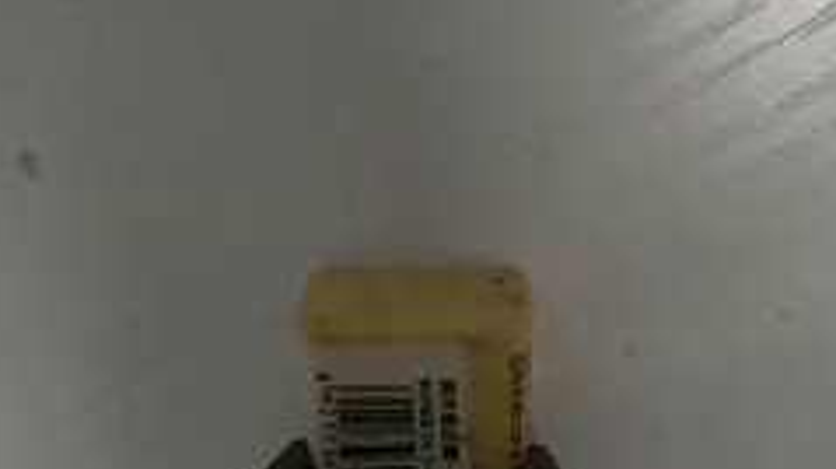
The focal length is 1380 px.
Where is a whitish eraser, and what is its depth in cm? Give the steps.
Location: (418, 355)
Opposite edges: (309, 435), (526, 435)
Size in the image = 526 − 309 = 217 px
Real size ≈ 2.1 cm
Distance from the camera = focal length × real size / size in the image = 1380 × 2.1 / 217 = 13.4 cm
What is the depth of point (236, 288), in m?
0.140
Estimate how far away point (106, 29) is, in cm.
12.8
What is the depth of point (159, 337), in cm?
14.3
